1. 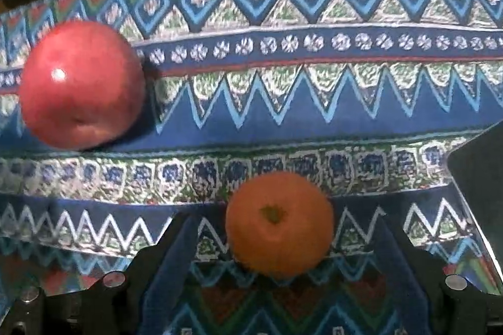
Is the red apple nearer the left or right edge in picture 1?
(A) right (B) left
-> (B) left
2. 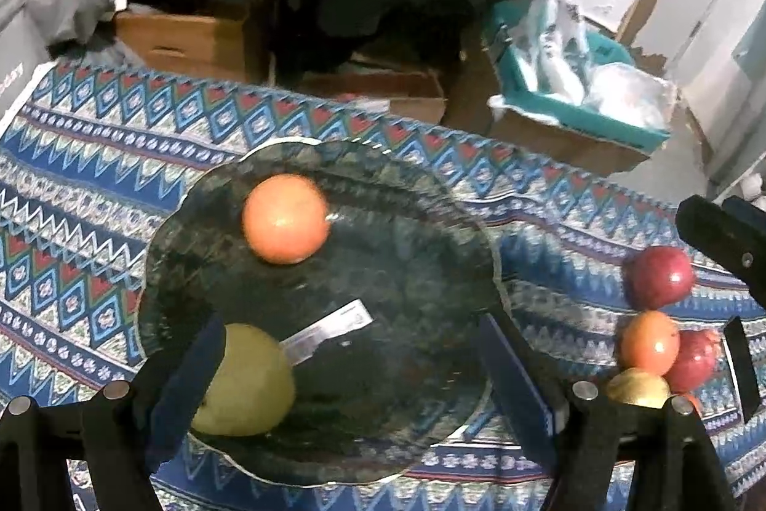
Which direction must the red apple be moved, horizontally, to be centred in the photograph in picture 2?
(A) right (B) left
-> (B) left
